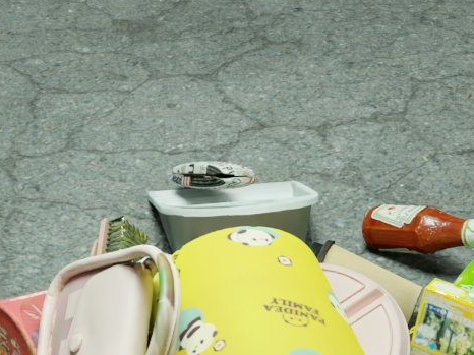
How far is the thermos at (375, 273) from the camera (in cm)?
112.4
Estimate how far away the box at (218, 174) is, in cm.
129.1
